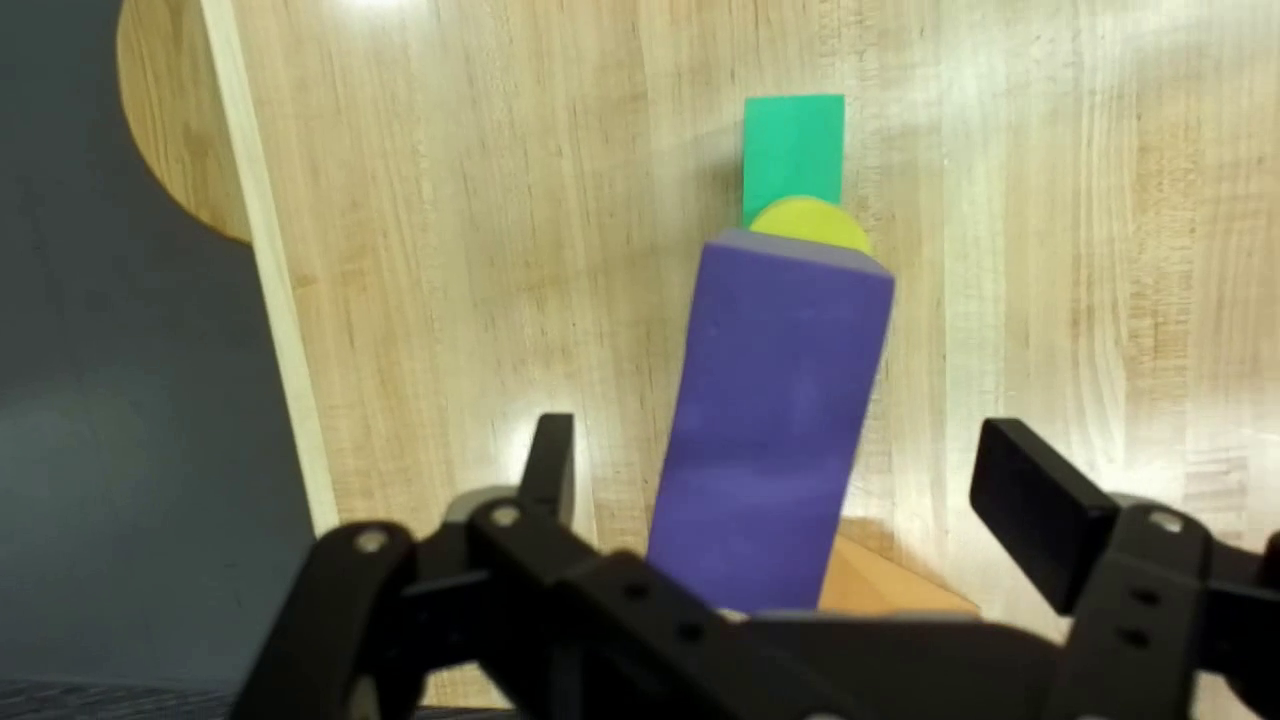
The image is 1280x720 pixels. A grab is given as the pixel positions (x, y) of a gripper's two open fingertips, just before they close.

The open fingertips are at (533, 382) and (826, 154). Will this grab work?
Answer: No

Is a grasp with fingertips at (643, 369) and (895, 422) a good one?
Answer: Yes

